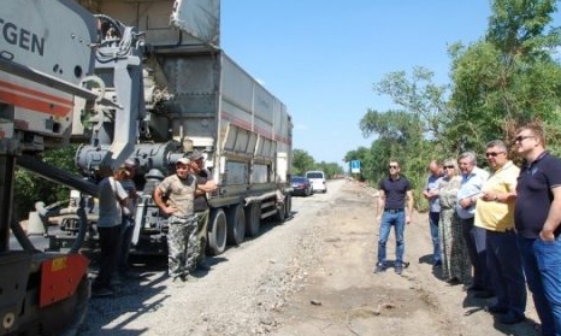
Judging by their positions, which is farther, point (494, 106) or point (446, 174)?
point (494, 106)

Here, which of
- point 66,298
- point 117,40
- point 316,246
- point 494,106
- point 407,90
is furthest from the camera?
point 407,90

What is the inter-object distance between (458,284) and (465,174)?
5.12 ft

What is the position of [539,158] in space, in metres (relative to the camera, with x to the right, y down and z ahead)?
(2.09, -0.08, 3.95)

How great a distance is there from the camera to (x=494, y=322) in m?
4.99

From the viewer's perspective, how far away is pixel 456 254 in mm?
6707

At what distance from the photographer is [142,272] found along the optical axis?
309 inches

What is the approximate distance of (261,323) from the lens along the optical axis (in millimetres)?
5350

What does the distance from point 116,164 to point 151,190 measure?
2047 mm

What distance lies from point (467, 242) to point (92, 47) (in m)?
4.89

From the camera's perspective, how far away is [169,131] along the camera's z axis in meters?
9.21

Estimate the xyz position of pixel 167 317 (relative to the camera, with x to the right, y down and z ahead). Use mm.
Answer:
(-1209, 1601, 5617)

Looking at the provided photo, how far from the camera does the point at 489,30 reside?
2229cm

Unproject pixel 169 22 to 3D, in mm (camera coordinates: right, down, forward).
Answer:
(-1992, -2623, 8914)

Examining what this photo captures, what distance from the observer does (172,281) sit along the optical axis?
724 centimetres

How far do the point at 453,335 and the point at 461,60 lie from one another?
16.5 metres

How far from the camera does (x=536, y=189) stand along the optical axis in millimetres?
3930

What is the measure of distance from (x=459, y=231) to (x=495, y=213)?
1896mm

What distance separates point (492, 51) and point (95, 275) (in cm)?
1752

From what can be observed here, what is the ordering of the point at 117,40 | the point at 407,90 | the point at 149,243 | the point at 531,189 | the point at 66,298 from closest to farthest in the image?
1. the point at 531,189
2. the point at 66,298
3. the point at 117,40
4. the point at 149,243
5. the point at 407,90

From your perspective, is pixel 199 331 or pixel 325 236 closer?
pixel 199 331

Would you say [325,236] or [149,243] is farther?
[325,236]

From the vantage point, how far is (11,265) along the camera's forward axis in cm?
404
